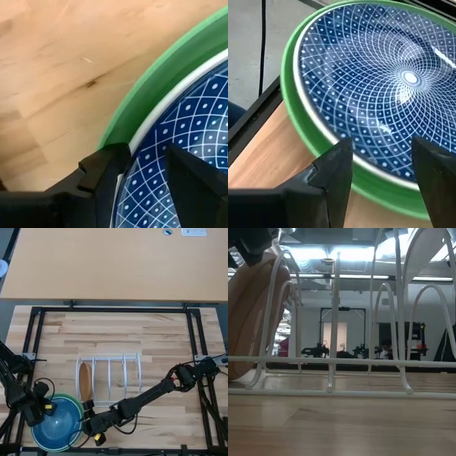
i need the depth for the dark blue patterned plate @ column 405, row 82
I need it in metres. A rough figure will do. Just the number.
0.22
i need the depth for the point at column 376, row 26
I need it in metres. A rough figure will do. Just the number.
0.24
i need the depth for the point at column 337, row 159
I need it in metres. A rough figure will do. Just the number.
0.08
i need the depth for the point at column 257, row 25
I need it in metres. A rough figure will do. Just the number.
1.26
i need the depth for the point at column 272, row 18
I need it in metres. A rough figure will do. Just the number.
1.32
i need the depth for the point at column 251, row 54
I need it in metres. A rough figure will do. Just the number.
1.14
